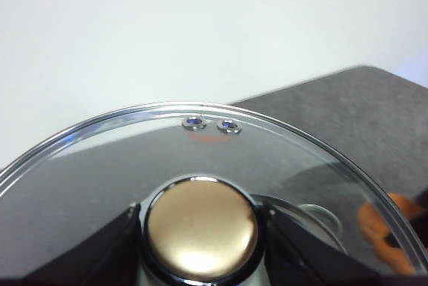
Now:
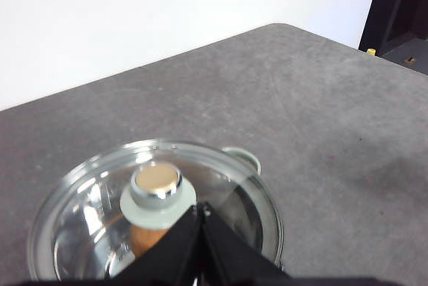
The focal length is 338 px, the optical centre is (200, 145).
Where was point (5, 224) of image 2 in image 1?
hidden
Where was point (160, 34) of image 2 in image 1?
[247, 77]
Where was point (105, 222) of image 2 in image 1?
hidden
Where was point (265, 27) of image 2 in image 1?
[351, 69]
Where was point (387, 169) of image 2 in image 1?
out of view
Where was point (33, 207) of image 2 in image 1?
hidden
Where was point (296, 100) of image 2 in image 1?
[382, 151]
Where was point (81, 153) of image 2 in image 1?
hidden
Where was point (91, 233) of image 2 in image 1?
hidden
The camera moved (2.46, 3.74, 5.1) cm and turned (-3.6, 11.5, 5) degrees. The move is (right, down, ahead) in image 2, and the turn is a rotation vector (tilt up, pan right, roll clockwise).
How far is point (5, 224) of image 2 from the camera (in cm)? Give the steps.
In image 1: hidden, so can't triangulate
Depth by eye ≈ 49.7 cm
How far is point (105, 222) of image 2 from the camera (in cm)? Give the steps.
In image 1: hidden, so can't triangulate
Depth by eye ≈ 41.3 cm
